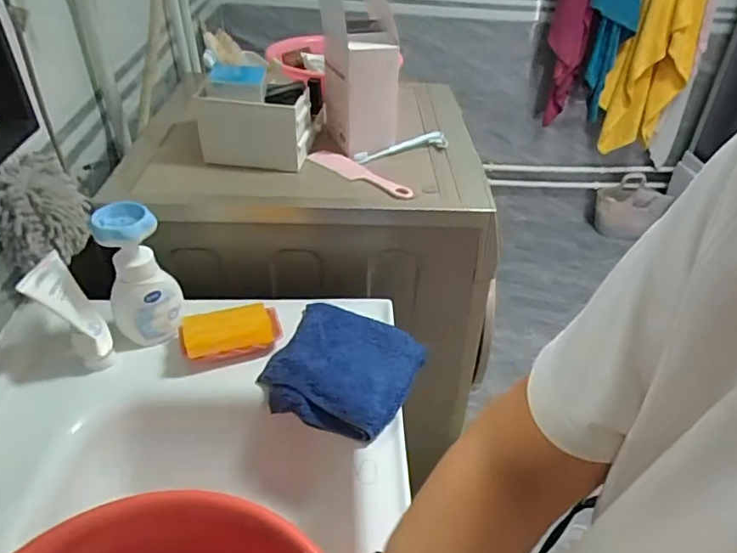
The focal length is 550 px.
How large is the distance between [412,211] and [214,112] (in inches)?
13.41

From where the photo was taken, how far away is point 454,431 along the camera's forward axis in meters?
1.240

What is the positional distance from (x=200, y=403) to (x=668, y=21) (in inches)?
83.59

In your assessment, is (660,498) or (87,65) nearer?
(660,498)

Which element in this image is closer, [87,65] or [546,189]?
[87,65]

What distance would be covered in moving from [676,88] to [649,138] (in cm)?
30.4

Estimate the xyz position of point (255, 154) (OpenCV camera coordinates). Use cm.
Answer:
(-18.3, -20.4, 95.0)

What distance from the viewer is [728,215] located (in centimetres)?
20.7

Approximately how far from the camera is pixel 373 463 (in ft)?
2.105

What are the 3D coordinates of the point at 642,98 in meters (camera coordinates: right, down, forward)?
(1.136, -0.737, 2.197)

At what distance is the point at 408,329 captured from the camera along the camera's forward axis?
1090mm

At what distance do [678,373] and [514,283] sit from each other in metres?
2.204

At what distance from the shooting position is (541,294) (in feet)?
7.132

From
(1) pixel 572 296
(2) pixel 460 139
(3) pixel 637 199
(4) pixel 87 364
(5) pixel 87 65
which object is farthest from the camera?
(3) pixel 637 199

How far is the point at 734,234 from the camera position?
205 mm

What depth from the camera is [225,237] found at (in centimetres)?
88.3

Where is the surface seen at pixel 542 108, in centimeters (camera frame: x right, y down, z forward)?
(74.9, -71.6, 230.5)

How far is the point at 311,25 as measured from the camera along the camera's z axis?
6.657 feet

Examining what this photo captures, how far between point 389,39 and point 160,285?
0.524 meters

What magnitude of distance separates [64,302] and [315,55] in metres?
0.723

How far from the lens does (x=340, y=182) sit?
2.998 ft

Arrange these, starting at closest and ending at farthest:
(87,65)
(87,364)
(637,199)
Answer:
(87,364)
(87,65)
(637,199)
